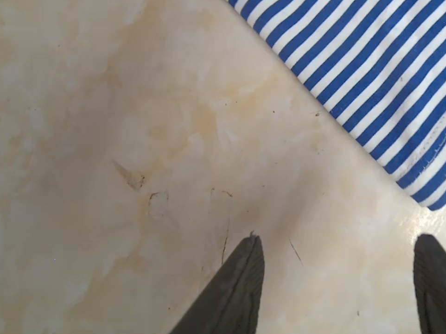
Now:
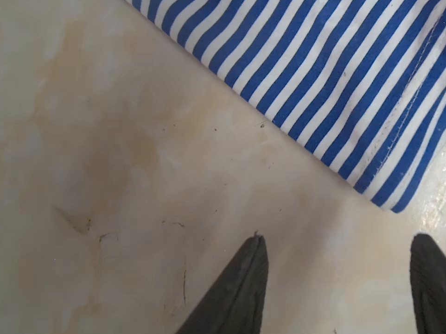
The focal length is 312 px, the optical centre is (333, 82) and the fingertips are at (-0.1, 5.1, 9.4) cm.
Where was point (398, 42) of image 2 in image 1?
out of view
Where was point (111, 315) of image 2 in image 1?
[150, 269]
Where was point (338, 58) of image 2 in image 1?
[397, 64]
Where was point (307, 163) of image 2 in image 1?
[354, 154]
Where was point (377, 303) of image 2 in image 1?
[401, 291]
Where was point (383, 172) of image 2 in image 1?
[428, 171]
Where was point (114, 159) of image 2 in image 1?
[175, 125]
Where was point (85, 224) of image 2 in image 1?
[138, 181]
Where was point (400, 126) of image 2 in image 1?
out of view
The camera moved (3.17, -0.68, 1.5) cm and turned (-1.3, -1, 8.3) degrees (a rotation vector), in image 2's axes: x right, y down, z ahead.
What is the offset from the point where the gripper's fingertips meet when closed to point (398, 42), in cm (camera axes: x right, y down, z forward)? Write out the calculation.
Match in image 1: out of view, so can't triangulate
Estimated depth ≈ 14.3 cm
Right of the camera = (x - centre x) · depth / focal length = (398 - 333) · 14.3 / 312 = 3.0 cm
Down from the camera = (y - centre y) · depth / focal length = (42 - 82) · 14.3 / 312 = -1.8 cm
From the fingertips = (right, down, depth) - fingertips = (3.0, -1.8, 14.3) - (-0.1, 5.1, 9.4) = (3.1, -6.9, 4.9) cm
Between the fingers? no
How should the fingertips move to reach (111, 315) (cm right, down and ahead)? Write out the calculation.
Match in image 1: (150, 269)
Lens distortion: small
Without the rotation = (150, 269) rotated by (1.3, 1, -8.3) degrees = (187, 281)
Shift in x = 187 - 111 = 76 px
Pixels from centre = 187 - 333 = -146 px
Depth = (focal length · move right - pixels from centre · move ahead) / shift = (312 · 3.17 - (-146) · 1.5) / 76 = (989.04 - (-219)) / 76 = 1208.04 / 76 = 15.9 cm
Right of the camera ≈ -11.4 cm
Down from the camera ≈ 11.2 cm
From the fingertips = (right, down, depth) - fingertips = (-11.4, 11.2, 15.9) - (-0.1, 5.1, 9.4) = (-11.3, 6.1, 6.5) cm
Between the fingers? no
